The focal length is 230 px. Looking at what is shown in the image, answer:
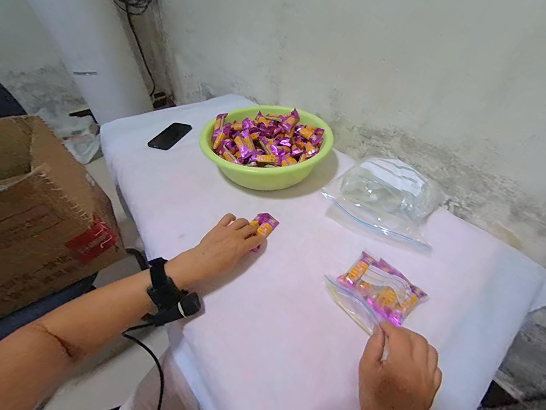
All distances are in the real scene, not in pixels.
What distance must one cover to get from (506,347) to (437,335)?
11.6 cm

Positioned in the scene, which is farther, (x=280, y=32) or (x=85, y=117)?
(x=85, y=117)

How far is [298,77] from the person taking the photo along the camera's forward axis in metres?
0.810

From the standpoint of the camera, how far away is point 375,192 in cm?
53.9

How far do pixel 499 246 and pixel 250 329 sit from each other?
535 mm

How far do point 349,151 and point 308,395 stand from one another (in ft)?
2.069

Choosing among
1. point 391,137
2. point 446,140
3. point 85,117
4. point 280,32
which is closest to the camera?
point 446,140

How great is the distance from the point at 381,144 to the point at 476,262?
35.3cm

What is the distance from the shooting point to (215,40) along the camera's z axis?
1.345m

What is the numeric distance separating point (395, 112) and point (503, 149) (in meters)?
0.234

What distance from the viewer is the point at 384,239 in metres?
0.498

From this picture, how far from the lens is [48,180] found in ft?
1.284

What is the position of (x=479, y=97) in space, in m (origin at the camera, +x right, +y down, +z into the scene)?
(0.400, -0.208, 0.451)

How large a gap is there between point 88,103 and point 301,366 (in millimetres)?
2179

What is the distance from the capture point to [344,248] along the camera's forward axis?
1.643 ft

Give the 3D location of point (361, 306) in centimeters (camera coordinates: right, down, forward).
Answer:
(14.2, 16.3, 37.4)

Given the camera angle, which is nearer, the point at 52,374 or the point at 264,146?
the point at 52,374

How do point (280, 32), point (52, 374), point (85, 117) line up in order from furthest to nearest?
1. point (85, 117)
2. point (280, 32)
3. point (52, 374)

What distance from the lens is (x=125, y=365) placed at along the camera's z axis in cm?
74.5

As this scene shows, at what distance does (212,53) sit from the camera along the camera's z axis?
1362 millimetres

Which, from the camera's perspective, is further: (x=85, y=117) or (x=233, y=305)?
(x=85, y=117)

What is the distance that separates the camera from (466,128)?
481mm

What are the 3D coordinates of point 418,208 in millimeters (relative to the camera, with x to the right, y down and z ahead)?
(303, 8, 485)
